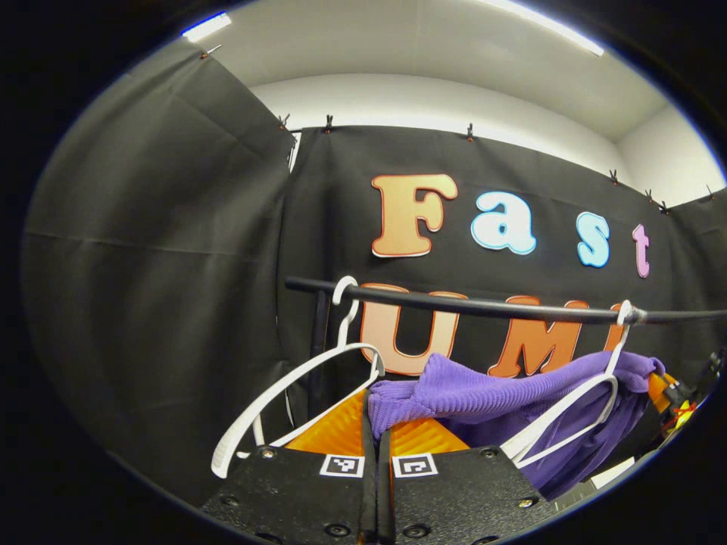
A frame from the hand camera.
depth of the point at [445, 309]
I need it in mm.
215 mm
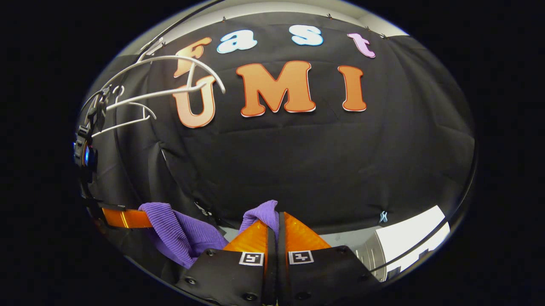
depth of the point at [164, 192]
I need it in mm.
698 mm
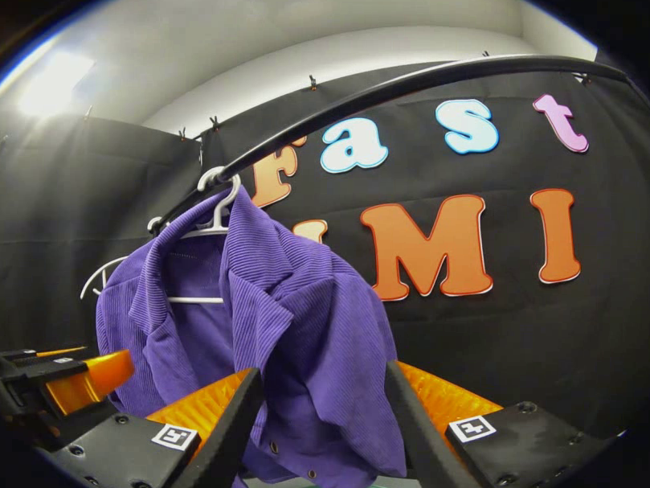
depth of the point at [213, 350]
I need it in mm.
322 mm
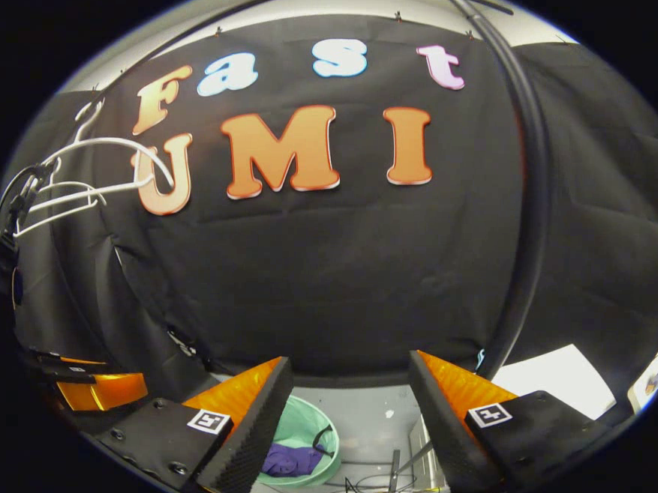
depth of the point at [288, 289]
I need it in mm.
916 mm
